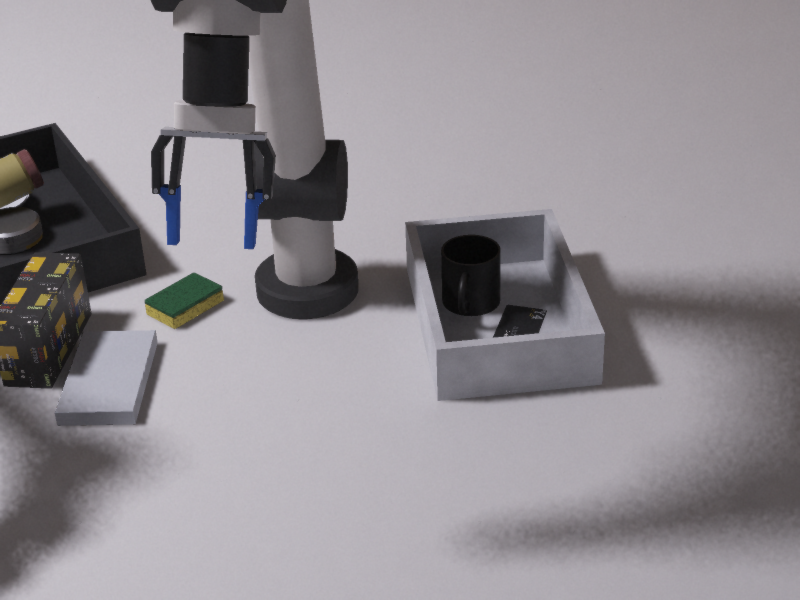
Work out whether the box at pixel (42, 320) or the spot at pixel (480, 162) is the more distant one. Reply in plain English.
Depth comparison of the box at pixel (42, 320) and the spot at pixel (480, 162): the farther is the spot at pixel (480, 162).
Which of these is closer to the viewer: the spot at pixel (108, 162) or the spot at pixel (107, 363)? Reply in plain English.
Between the spot at pixel (107, 363) and the spot at pixel (108, 162), the nearer to the camera turns out to be the spot at pixel (107, 363).
From the camera, how far is the sponge at pixel (184, 300)? Reply in plain English.
The depth of the sponge at pixel (184, 300) is 1.84m.
What's the distance to the mug at pixel (471, 275) from the camera position? Reply in plain English.
In camera coordinates, the mug at pixel (471, 275) has a depth of 1.79m.
The spot at pixel (27, 310) vs the spot at pixel (555, 162): is the first one nearer the camera? (yes/no)
Yes
The spot at pixel (495, 121) — depth? Reply in plain English.
Seen from the camera, the spot at pixel (495, 121) lies at a depth of 2.30m.
How far does the box at pixel (42, 320) sit from the sponge at pixel (184, 300)? Reply in plain English.
As the crow flies, the sponge at pixel (184, 300) to the box at pixel (42, 320) is 0.21m.
